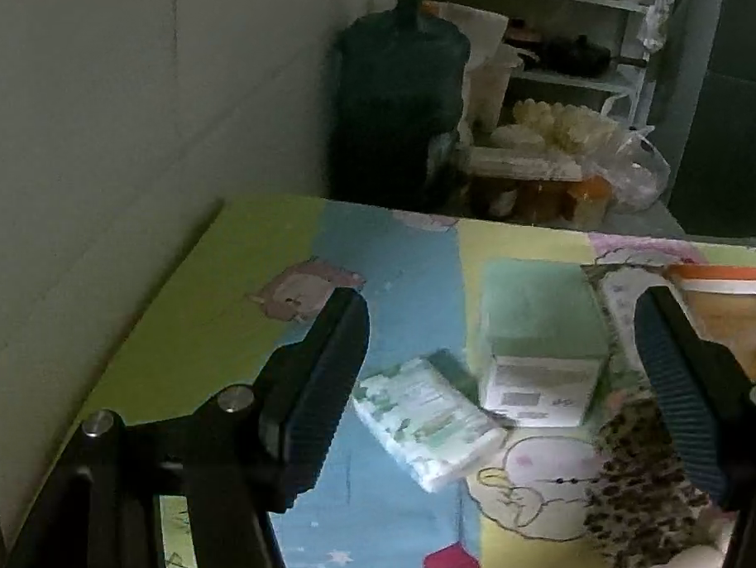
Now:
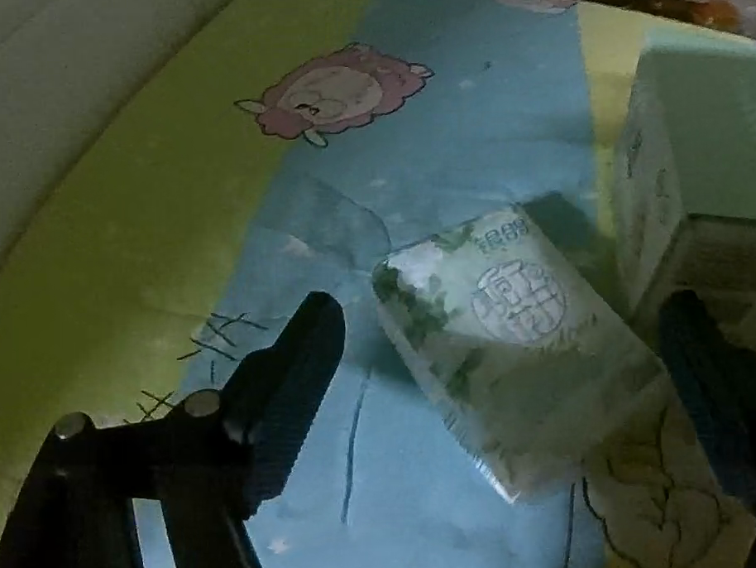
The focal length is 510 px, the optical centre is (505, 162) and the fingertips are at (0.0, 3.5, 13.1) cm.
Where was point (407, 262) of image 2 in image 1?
[369, 384]
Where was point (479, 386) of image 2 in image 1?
[409, 434]
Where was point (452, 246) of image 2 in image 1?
[391, 376]
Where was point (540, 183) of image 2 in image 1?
[435, 344]
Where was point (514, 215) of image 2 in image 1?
[420, 361]
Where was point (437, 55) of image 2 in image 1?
[368, 266]
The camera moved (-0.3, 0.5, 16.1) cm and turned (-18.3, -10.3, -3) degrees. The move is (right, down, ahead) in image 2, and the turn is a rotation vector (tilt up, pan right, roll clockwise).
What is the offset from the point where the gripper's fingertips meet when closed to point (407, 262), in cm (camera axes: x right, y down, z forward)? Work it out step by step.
In image 1: (369, 384)
Lens distortion: too large to triangulate
Depth by eye ~ 13.6 cm
Right of the camera = (x - centre x) * depth / focal length = (407 - 505) * 13.6 / 510 = -2.6 cm
Down from the camera = (y - centre y) * depth / focal length = (262 - 162) * 13.6 / 510 = 2.7 cm
From the fingertips = (right, down, depth) - fingertips = (-2.6, 2.7, 13.6) - (0.0, 3.5, 13.1) = (-2.6, -0.8, 0.5) cm
Between the fingers? maybe
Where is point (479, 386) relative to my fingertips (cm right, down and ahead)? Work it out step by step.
In image 1: (409, 434)
Lens distortion: too large to triangulate
Depth by eye ~ 11.3 cm
Right of the camera ~ -0.6 cm
Down from the camera ~ 5.3 cm
From the fingertips = (right, down, depth) - fingertips = (-0.6, 5.3, 11.3) - (0.0, 3.5, 13.1) = (-0.6, 1.8, -1.8) cm
Between the fingers? maybe
